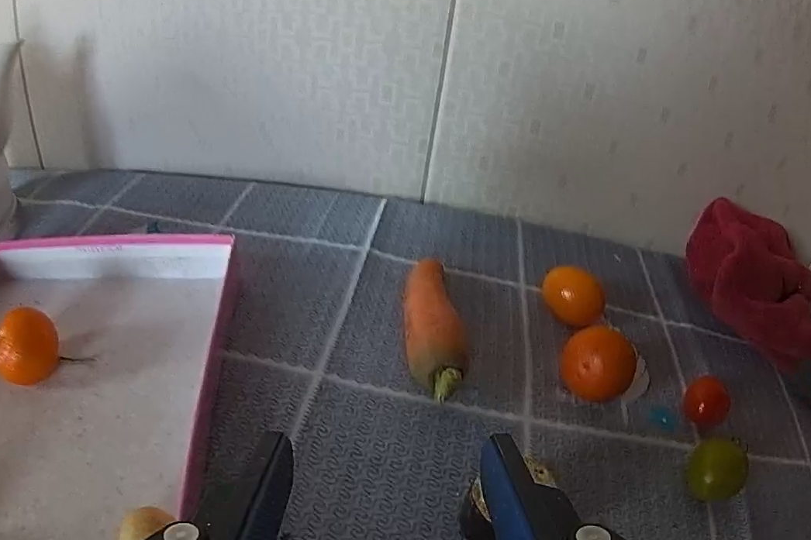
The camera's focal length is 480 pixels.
Suppose the photo is turned upside down. Does the green tomato @ <716, 469> end up nearer the bottom than the carrot? no
Which way, rightward or leftward in the camera's view, must the carrot be slid to knock into the red tomato @ <705, 400>? rightward
If sunlight bounced off a mirror at the carrot and landed on the red tomato @ <705, 400>, which way in the frame would the reflected light travel, left or right? right
